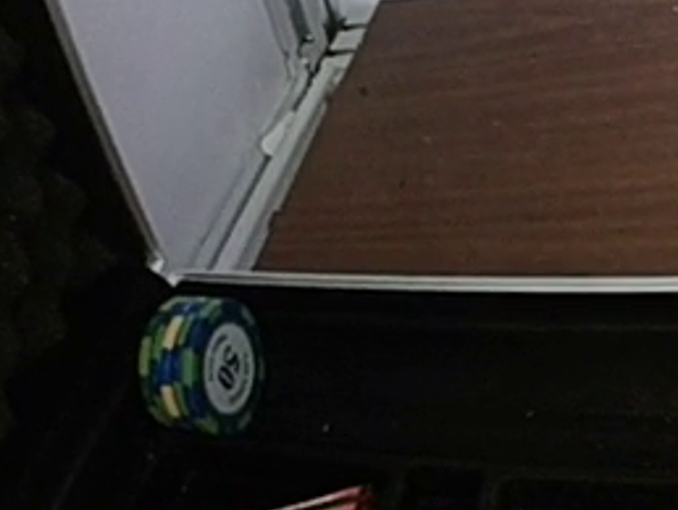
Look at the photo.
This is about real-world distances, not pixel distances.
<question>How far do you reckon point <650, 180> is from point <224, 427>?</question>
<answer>About 17.1 centimetres, straight-line.</answer>
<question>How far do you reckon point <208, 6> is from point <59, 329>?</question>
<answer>About 22.2 centimetres, straight-line.</answer>
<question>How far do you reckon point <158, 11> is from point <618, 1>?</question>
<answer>About 22.3 centimetres, straight-line.</answer>
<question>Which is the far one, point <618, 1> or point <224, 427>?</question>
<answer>Point <618, 1>, I'd say.</answer>
